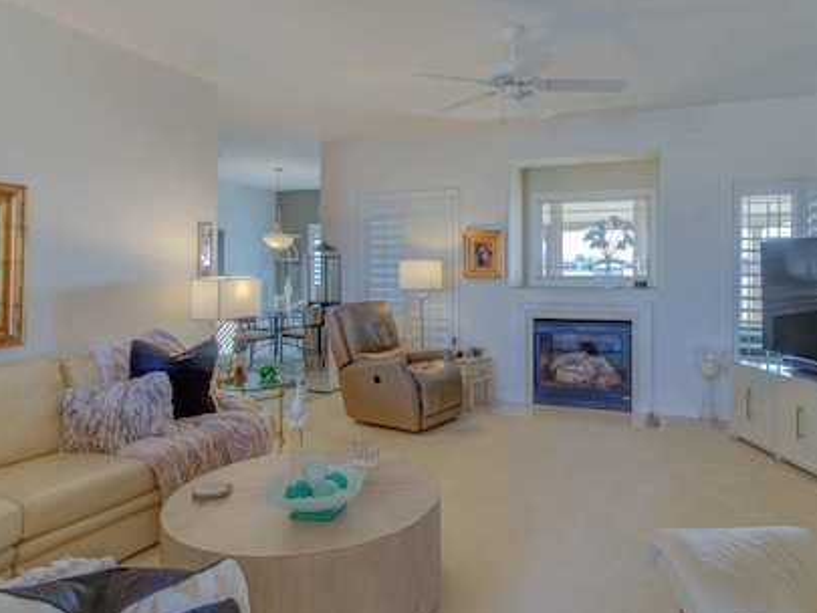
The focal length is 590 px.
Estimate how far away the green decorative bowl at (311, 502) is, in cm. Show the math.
Edge pixels: (267, 490), (361, 490)
True span ≈ 34.0 cm
Apparent span = 361 − 267 = 94 px
Depth = focal length × true span / apparent span = 590 × 34.0 / 94 = 213.4 cm
